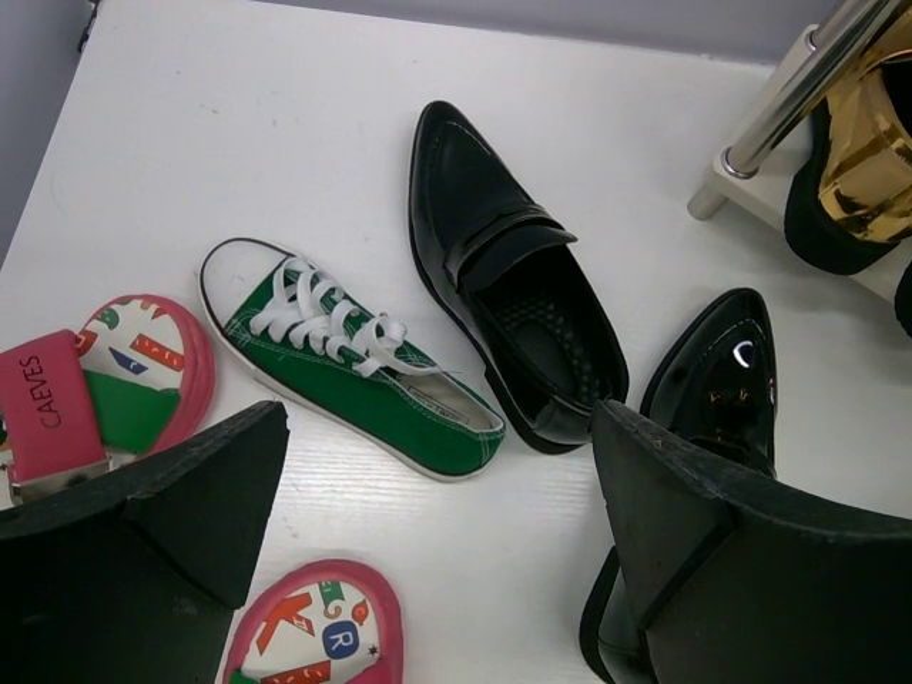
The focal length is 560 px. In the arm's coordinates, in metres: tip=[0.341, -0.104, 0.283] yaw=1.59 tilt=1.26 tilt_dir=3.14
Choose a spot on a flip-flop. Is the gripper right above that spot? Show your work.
Flip-flop: at (328, 626)
Where the gripper would land: (424, 507)
Error right in the picture ≈ -0.059 m
Error up in the picture ≈ -0.075 m
Picture right, in the arm's axes = (cos(yaw), sin(yaw)) = (cos(1.59), sin(1.59)) = (-0.019, 1.000)
Picture up, in the arm's axes = (-sin(yaw), cos(yaw)) = (-1.000, -0.019)
Move = error right × picture right + error up × picture up = -0.059 × (-0.019, 1.000) + (-0.075) × (-1.000, -0.019) = (0.076, -0.058) m
New position = tip + move = (0.341, -0.104) + (0.076, -0.058) = (0.417, -0.162) m
Length of the move = √(0.076² + (-0.058)²) = 0.096 m
Lined up (within 0.02 m)? 0.096 ≥ 0.02, so no
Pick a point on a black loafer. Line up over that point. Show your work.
Black loafer: at (495, 262)
Where the gripper would land: (424, 507)
Error right in the picture ≈ 0.043 m
Error up in the picture ≈ 0.151 m
Picture right, in the arm's axes = (cos(yaw), sin(yaw)) = (cos(1.59), sin(1.59)) = (-0.019, 1.000)
Picture up, in the arm's axes = (-sin(yaw), cos(yaw)) = (-1.000, -0.019)
Move = error right × picture right + error up × picture up = 0.043 × (-0.019, 1.000) + 0.151 × (-1.000, -0.019) = (-0.152, 0.040) m
New position = tip + move = (0.341, -0.104) + (-0.152, 0.040) = (0.189, -0.064) m
Length of the move = √((-0.152)² + 0.040²) = 0.157 m
Lined up before moving (within 0.02 m)? 0.157 ≥ 0.02, so no
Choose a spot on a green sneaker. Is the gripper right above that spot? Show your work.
Green sneaker: at (339, 359)
Where the gripper would land: (424, 507)
Error right in the picture ≈ -0.059 m
Error up in the picture ≈ 0.088 m
Picture right, in the arm's axes = (cos(yaw), sin(yaw)) = (cos(1.59), sin(1.59)) = (-0.019, 1.000)
Picture up, in the arm's axes = (-sin(yaw), cos(yaw)) = (-1.000, -0.019)
Move = error right × picture right + error up × picture up = -0.059 × (-0.019, 1.000) + 0.088 × (-1.000, -0.019) = (-0.087, -0.061) m
New position = tip + move = (0.341, -0.104) + (-0.087, -0.061) = (0.254, -0.165) m
Length of the move = √((-0.087)² + (-0.061)²) = 0.106 m
Lined up (within 0.02 m)? 0.106 ≥ 0.02, so no
